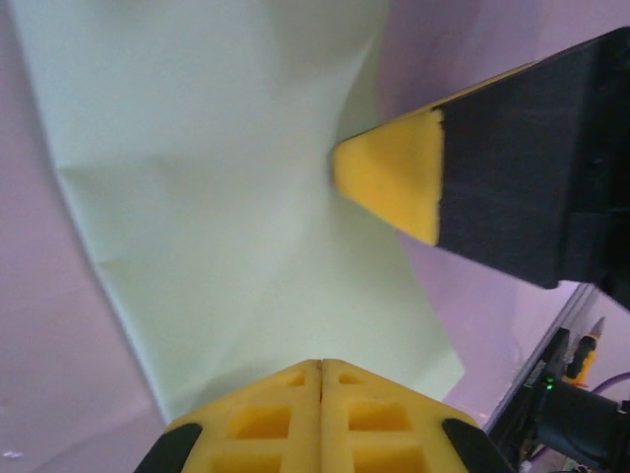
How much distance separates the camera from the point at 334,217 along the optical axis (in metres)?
0.130

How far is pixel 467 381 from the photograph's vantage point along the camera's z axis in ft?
0.825

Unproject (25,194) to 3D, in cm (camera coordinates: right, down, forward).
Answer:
(-5.3, -0.8, 7.0)

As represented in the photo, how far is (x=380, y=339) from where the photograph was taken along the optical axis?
16.6 centimetres

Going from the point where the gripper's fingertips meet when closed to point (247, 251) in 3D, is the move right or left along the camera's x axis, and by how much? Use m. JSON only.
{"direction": "left", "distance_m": 0.020}

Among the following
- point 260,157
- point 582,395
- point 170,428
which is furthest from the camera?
point 582,395

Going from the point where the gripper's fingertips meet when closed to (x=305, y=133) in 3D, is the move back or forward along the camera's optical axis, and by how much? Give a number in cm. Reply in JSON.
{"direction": "forward", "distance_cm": 2.1}

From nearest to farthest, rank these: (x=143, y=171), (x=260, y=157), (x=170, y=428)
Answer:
(x=170, y=428) → (x=143, y=171) → (x=260, y=157)

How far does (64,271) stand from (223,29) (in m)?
0.064

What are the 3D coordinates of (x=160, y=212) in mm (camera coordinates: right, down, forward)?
(-35, -5, 88)

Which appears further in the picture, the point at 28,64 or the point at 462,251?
the point at 462,251

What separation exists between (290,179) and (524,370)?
1.123 ft

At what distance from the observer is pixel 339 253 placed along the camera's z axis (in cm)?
13.5

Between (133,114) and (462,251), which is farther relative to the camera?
(462,251)

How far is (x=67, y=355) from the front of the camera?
80mm

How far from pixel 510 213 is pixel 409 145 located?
0.099ft

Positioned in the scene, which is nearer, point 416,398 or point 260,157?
point 416,398

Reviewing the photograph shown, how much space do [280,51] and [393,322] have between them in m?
0.119

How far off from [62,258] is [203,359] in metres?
0.045

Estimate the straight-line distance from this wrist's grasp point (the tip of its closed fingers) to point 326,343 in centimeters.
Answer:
4.7

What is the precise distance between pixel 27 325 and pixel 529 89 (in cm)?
11.6

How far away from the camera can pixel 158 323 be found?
9.3cm

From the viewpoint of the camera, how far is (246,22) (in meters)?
0.094

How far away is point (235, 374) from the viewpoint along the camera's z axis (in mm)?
113

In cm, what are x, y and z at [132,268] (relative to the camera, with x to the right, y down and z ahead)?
(-4.1, 0.7, 8.6)

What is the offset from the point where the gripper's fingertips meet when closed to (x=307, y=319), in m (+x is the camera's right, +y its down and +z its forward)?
(-0.004, -0.007, 0.037)

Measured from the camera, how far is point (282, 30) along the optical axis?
0.101 m
